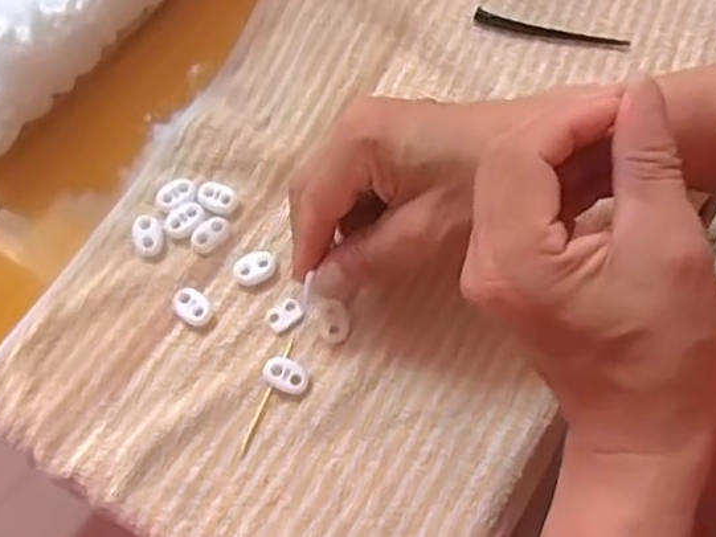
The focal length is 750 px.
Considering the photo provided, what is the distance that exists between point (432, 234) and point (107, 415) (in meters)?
0.182

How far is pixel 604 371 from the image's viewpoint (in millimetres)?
244

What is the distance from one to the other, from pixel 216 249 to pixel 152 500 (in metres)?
0.128

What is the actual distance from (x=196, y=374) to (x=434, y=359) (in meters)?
0.118

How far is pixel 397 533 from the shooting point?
1.141 ft

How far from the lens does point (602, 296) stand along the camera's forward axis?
23.8cm

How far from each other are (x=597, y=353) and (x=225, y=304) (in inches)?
8.11

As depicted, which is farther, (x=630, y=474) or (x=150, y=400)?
(x=150, y=400)

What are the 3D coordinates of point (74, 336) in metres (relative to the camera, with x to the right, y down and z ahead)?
(-0.143, 0.034, 0.383)

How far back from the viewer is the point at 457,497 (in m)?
0.352

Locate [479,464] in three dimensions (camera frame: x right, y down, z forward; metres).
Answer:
(0.058, 0.094, 0.358)

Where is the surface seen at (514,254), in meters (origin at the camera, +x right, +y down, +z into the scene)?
(0.050, -0.004, 0.239)

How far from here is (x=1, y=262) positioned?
17.41 inches

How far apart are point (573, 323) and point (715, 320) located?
0.046 meters

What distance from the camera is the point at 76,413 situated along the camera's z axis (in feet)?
1.223

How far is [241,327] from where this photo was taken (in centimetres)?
38.3

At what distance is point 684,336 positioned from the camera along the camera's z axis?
238 mm

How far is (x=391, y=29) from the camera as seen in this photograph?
0.447 meters

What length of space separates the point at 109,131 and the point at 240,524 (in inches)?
10.60

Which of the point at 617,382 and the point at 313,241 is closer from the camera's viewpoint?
the point at 617,382

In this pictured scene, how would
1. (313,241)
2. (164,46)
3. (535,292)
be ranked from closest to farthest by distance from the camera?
(535,292)
(313,241)
(164,46)

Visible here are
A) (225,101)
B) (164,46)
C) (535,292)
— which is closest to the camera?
(535,292)
